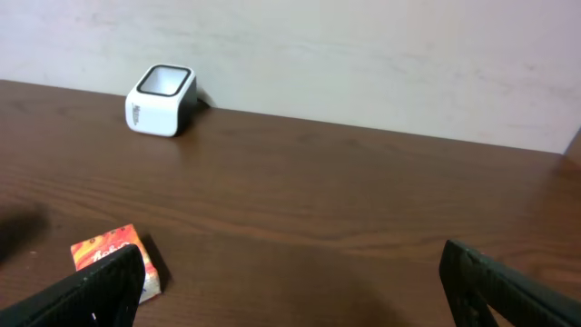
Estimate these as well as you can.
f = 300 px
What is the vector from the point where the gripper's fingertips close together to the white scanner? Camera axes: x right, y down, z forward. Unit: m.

(-0.198, -0.132, 0.365)

